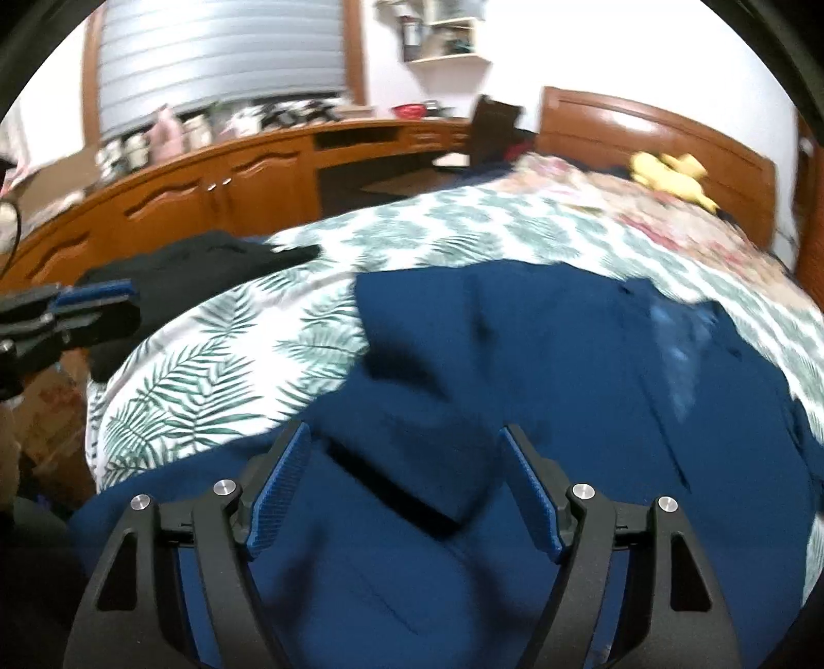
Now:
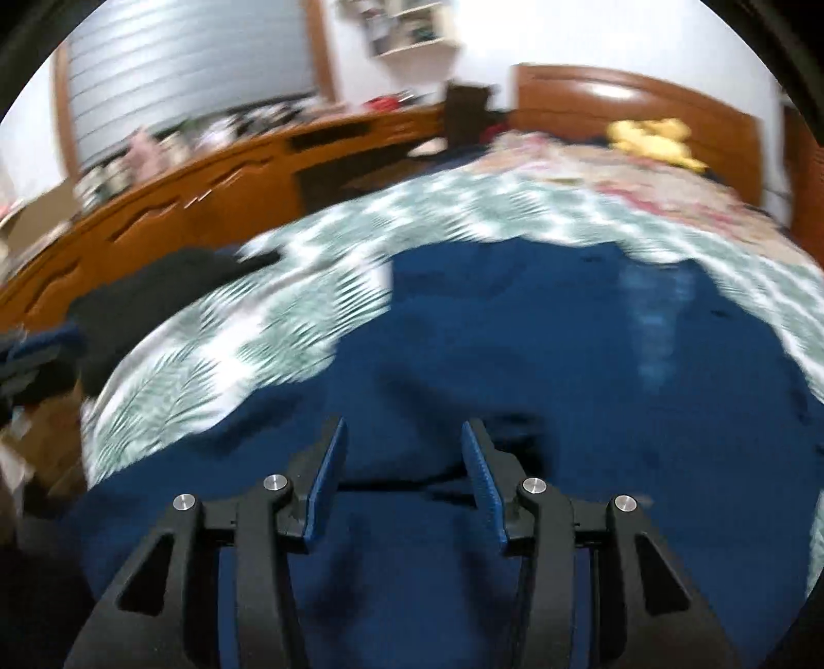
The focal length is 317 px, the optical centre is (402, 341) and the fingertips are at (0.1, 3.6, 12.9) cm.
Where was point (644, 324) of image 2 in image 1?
[672, 358]
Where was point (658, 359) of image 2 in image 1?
[684, 390]
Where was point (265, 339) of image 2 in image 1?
[305, 340]
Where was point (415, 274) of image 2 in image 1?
[463, 288]
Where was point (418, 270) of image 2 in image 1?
[466, 285]
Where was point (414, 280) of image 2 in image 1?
[461, 294]
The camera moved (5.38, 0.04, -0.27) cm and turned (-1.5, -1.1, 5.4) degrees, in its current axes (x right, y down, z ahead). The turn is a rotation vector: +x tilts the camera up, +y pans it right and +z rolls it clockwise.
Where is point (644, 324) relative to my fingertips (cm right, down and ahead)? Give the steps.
Match in image 1: (672, 358)
Lens distortion: too large to triangulate
Depth by eye ≈ 24.3 cm
Right of the camera ≈ 23.5 cm
Down from the camera ≈ -1.6 cm
From the fingertips = (right, down, depth) - fingertips = (23.5, -1.6, 24.3) - (0.1, 3.6, 12.9) = (23.4, -5.2, 11.4) cm
Between the fingers? no
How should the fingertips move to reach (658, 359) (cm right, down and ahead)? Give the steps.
Match in image 1: (684, 390)
Lens distortion: too large to triangulate
Depth by eye ≈ 20.7 cm
Right of the camera ≈ 22.1 cm
Down from the camera ≈ 1.5 cm
From the fingertips = (right, down, depth) - fingertips = (22.1, 1.5, 20.7) - (0.1, 3.6, 12.9) = (22.0, -2.1, 7.8) cm
Between the fingers? no
